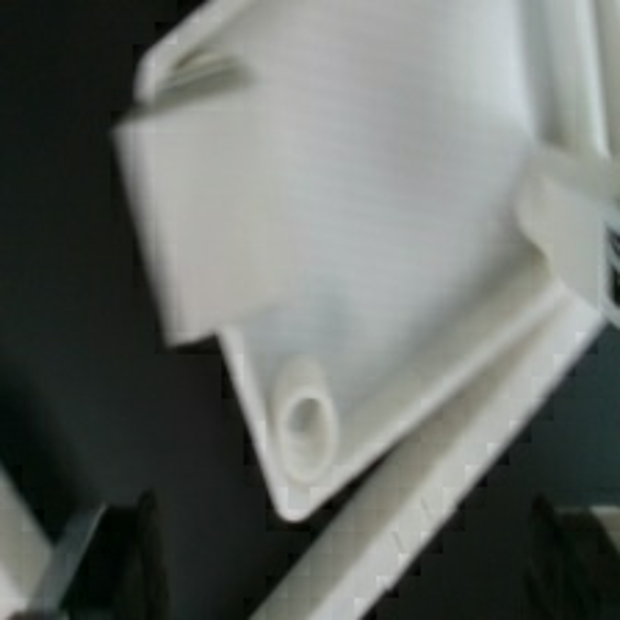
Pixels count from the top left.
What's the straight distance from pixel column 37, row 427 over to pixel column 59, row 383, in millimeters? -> 19 millimeters.
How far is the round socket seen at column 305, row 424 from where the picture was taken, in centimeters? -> 24.5 centimeters.
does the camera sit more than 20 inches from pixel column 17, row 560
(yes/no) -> No.
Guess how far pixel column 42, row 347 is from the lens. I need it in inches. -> 8.9 inches.
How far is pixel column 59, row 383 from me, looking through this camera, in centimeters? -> 23.2 centimeters.
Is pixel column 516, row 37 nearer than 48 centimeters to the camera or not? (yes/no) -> Yes.
